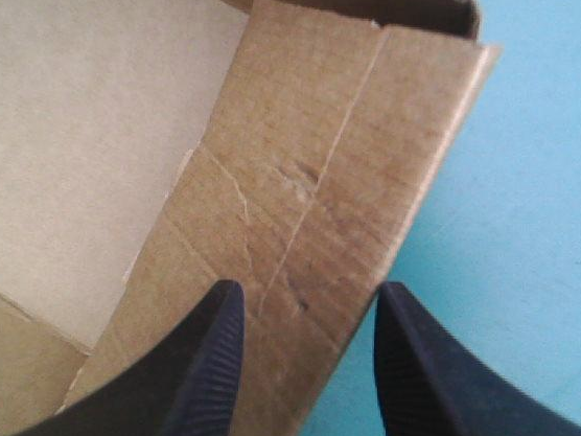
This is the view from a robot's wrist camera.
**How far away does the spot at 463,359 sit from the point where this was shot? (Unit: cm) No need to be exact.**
9 cm

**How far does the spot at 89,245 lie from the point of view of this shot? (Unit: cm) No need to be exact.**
25 cm

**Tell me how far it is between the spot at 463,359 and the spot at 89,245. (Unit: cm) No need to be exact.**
21 cm

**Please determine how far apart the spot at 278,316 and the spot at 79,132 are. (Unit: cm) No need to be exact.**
16 cm

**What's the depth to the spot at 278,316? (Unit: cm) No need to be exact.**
14 cm

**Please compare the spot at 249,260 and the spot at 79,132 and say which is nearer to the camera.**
the spot at 249,260

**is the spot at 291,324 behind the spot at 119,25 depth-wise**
nope

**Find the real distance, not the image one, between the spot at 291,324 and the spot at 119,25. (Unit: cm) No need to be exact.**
18 cm

